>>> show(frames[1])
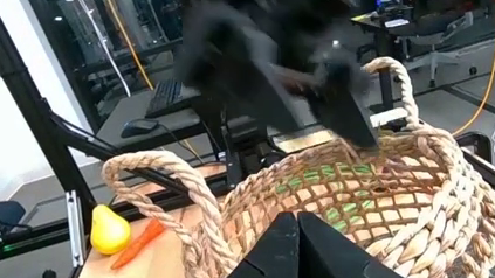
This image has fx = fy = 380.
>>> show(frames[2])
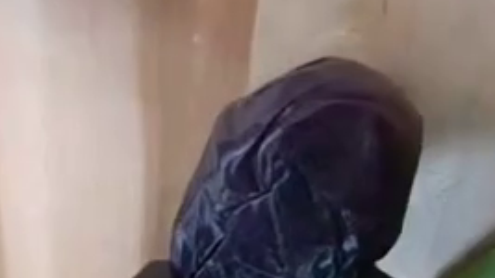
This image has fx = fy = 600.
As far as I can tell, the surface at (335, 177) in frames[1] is 47 cm from the camera.
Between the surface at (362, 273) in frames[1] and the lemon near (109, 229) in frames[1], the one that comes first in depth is the surface at (362, 273) in frames[1].
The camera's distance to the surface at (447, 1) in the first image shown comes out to 215 cm.
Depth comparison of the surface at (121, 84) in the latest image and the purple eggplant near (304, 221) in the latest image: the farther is the surface at (121, 84) in the latest image.
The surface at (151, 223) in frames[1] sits 77 cm from the camera.
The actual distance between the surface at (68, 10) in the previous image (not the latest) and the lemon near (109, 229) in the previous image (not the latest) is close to 348 cm.
